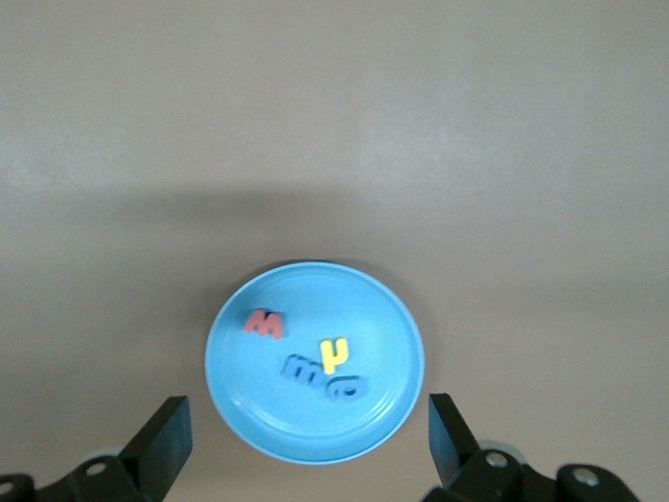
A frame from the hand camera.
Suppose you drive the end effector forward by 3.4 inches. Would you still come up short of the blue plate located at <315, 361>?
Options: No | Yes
Yes
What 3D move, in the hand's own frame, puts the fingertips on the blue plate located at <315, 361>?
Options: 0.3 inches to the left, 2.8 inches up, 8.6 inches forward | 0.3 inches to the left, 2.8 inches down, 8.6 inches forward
0.3 inches to the left, 2.8 inches down, 8.6 inches forward
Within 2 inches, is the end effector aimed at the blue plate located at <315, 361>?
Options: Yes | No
No
